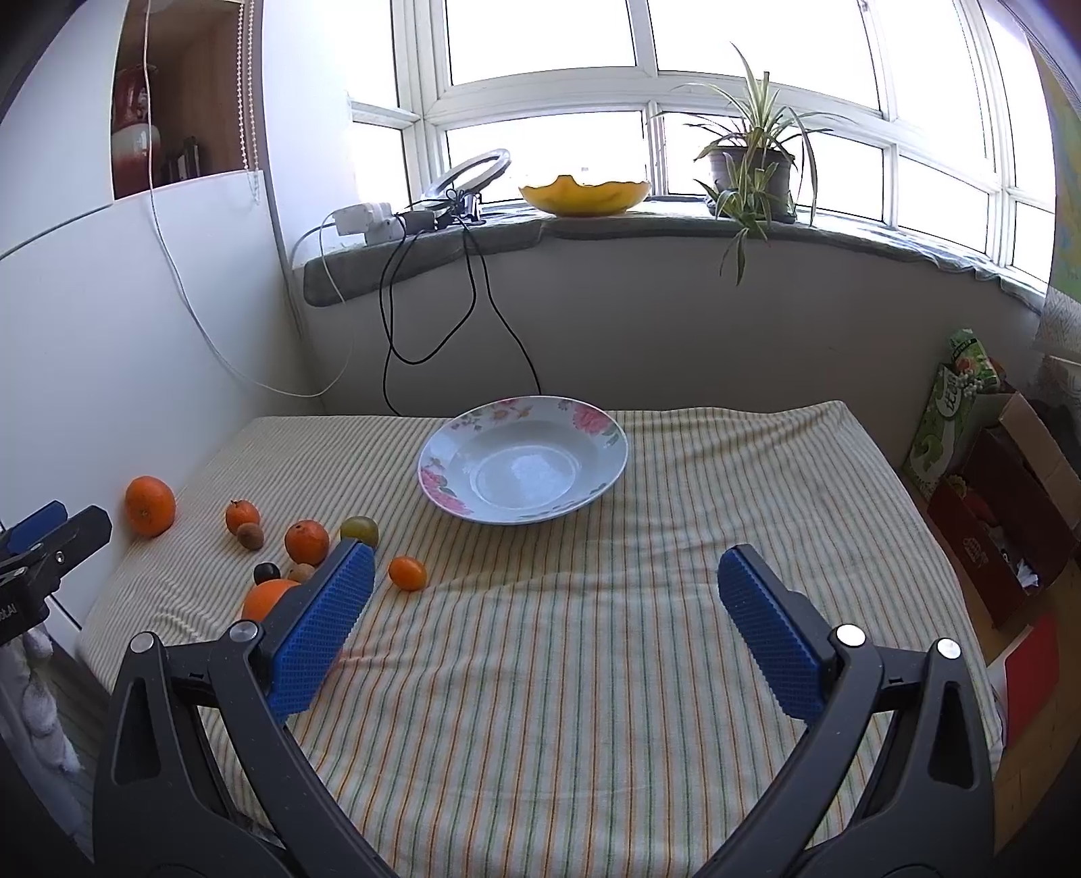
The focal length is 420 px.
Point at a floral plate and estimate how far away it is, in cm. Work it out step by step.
Location: (527, 458)
Edges: (418, 473), (627, 447)
Apparent span = sqrt((627 - 418)^2 + (473 - 447)^2) = 211 px
Actual span ≈ 17.3 cm
Distance from the camera = focal length * actual span / apparent span = 420 * 17.3 / 211 = 34.4 cm
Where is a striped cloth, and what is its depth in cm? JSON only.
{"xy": [568, 705], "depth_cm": 18.7}
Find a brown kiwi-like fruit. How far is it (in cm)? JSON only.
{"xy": [249, 535], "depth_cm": 29.4}
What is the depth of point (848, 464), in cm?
30.4
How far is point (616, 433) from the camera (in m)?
0.352
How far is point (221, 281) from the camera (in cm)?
44.8
